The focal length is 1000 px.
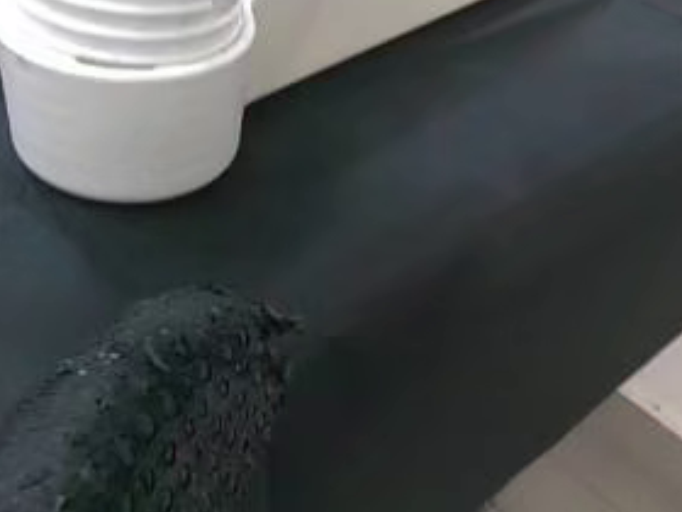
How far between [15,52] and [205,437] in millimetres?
183

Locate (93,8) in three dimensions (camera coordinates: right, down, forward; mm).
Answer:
(-55, -56, 234)

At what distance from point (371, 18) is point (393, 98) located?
34 mm

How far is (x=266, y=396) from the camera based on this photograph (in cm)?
10.0

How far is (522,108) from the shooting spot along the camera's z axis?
1.065ft

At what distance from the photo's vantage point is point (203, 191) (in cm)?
27.1

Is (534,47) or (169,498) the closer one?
(169,498)

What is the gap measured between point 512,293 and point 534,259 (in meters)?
0.012

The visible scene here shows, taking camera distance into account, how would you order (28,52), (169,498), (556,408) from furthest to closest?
(556,408) → (28,52) → (169,498)

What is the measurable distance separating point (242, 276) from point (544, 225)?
9.9 centimetres

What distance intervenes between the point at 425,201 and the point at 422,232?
0.013m

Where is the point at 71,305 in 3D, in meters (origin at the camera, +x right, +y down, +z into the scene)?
(-0.059, 0.011, 0.236)

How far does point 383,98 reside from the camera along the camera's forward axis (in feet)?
1.047

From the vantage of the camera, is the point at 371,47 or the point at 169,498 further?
the point at 371,47

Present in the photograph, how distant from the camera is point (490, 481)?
32.5cm

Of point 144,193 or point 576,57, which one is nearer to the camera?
point 144,193

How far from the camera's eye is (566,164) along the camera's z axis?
1.014 ft

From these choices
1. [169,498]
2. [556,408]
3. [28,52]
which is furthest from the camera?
[556,408]

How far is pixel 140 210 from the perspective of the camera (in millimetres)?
263

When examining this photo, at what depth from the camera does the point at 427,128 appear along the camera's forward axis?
310 millimetres

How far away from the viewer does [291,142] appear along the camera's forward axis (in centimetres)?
29.4

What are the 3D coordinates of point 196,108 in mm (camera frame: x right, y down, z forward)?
(-35, -36, 254)

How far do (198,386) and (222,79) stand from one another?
7.12 inches
